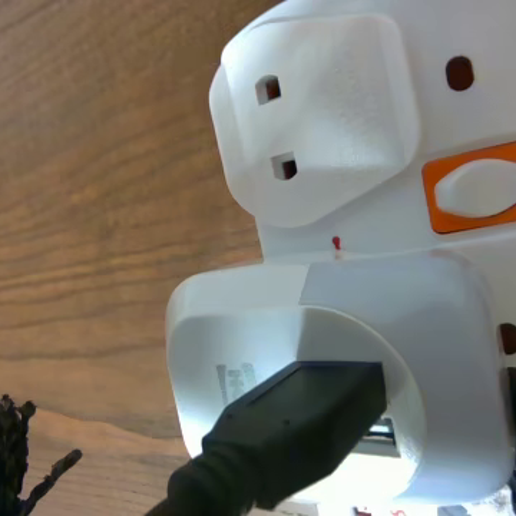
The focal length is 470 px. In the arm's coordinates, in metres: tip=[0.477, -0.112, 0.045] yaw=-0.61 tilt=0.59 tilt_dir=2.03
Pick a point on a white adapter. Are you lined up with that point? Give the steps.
White adapter: pixel (330, 351)
Where the gripper would land: (335, 344)
Gap right in the picture ≈ 0.020 m
Gap up in the picture ≈ 0.020 m
Picture right, in the arm's axes = (cos(yaw), sin(yaw)) = (cos(-0.61), sin(-0.61)) = (0.820, -0.573)
Picture up, in the arm's axes = (-sin(yaw), cos(yaw)) = (0.573, 0.820)
Move = gap right · picture right + gap up · picture up = 0.020 · (0.820, -0.573) + 0.020 · (0.573, 0.820) = (0.028, 0.005) m
Goal = tip + move = (0.477, -0.112) + (0.028, 0.005) = (0.505, -0.107) m
Distance to move = √(0.028² + 0.005²) = 0.028 m
Lined up (within 0.02 m)? 0.028 ≥ 0.02, so no
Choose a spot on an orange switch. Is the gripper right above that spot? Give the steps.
Orange switch: pixel (485, 189)
Where the gripper would land: (335, 344)
Gap right in the picture ≈ 0.039 m
Gap up in the picture ≈ 0.047 m
Picture right, in the arm's axes = (cos(yaw), sin(yaw)) = (cos(-0.61), sin(-0.61)) = (0.820, -0.573)
Picture up, in the arm's axes = (-sin(yaw), cos(yaw)) = (0.573, 0.820)
Move = gap right · picture right + gap up · picture up = 0.039 · (0.820, -0.573) + 0.047 · (0.573, 0.820) = (0.059, 0.016) m
Goal = tip + move = (0.477, -0.112) + (0.059, 0.016) = (0.536, -0.096) m
Distance to move = √(0.059² + 0.016²) = 0.061 m
Lined up (within 0.02 m)? 0.061 ≥ 0.02, so no
